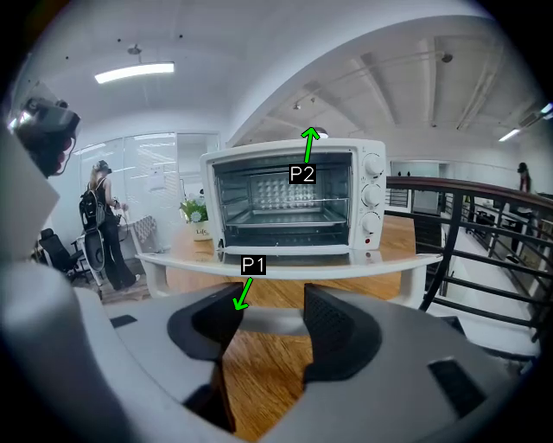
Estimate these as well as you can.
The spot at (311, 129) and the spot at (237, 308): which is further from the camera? The spot at (311, 129)
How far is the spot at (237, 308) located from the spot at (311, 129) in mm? 3550 millimetres
